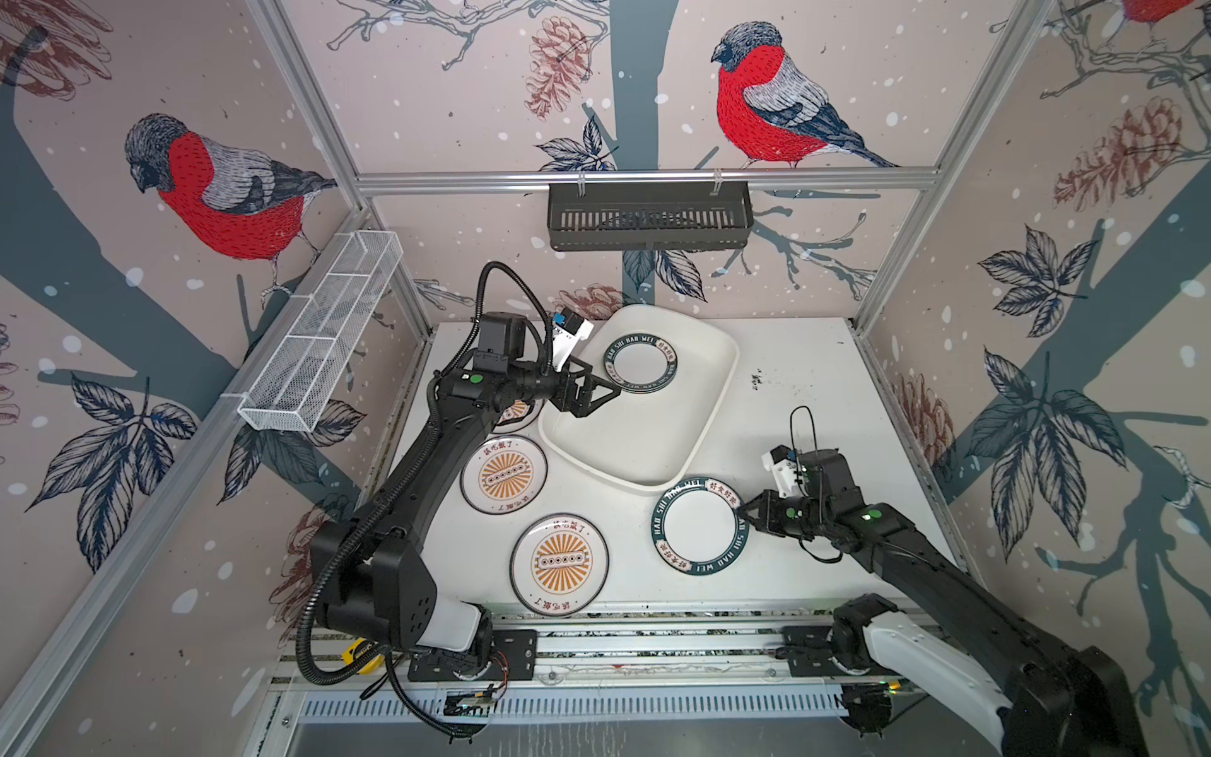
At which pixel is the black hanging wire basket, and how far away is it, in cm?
(608, 220), 107.0 cm
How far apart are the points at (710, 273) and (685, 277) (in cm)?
6.3
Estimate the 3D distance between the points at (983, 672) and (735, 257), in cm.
87.4
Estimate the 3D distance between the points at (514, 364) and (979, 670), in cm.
64.1
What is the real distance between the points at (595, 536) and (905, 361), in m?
0.846
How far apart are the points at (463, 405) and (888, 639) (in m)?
0.629
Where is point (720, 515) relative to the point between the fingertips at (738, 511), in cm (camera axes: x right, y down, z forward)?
-3.0, 0.8, 0.8
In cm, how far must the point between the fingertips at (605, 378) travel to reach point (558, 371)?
10.4
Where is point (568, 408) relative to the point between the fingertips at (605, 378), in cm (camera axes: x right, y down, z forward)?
-5.3, 4.2, -8.0
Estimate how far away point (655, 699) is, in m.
0.714
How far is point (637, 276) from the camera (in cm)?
117.2
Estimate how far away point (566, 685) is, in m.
0.725
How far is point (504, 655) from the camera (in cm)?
74.4
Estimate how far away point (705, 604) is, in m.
0.815
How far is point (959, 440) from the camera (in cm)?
91.3
